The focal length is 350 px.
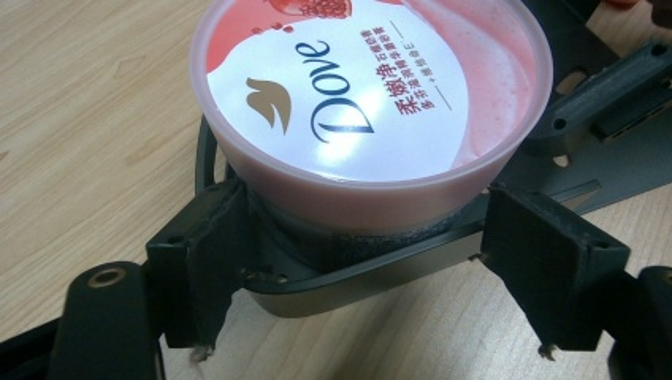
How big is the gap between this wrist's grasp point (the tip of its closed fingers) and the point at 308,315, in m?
0.046

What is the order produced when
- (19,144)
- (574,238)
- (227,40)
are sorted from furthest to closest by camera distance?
(19,144)
(227,40)
(574,238)

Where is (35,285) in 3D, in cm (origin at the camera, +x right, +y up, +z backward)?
(-12.1, -3.9, -13.8)

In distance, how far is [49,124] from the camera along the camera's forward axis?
17.7 cm

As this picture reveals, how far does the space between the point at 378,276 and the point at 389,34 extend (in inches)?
2.55

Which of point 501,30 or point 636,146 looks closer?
point 501,30

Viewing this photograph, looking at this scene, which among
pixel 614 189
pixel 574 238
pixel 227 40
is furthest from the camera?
pixel 614 189

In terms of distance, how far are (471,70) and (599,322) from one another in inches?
2.24

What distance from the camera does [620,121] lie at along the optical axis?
10.8 centimetres

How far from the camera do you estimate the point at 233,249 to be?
0.279ft

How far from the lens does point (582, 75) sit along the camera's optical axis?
0.181 meters

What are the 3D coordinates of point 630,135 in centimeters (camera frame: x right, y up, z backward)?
(14.0, 2.6, -16.3)

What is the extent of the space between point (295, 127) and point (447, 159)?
0.032m

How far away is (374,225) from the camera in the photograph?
3.09 inches

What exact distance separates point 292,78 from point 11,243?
0.154 metres

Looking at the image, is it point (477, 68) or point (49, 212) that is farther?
point (49, 212)

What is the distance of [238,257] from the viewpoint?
0.088m

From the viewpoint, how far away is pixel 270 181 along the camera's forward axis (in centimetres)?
7.4

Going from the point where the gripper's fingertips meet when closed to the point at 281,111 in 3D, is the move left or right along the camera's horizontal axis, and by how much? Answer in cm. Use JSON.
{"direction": "left", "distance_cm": 2.1}

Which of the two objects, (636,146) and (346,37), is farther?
(636,146)

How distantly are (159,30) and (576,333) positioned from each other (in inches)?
9.72

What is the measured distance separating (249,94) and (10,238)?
0.147 m

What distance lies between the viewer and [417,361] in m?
0.121

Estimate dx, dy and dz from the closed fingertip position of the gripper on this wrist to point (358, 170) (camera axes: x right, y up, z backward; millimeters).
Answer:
(-5, 11, 46)

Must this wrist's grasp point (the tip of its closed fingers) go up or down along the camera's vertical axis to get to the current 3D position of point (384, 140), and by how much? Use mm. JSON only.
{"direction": "up", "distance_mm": 18}

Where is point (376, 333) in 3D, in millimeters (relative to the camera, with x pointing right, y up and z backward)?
(15, -52, -126)

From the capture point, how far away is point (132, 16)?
0.716 ft
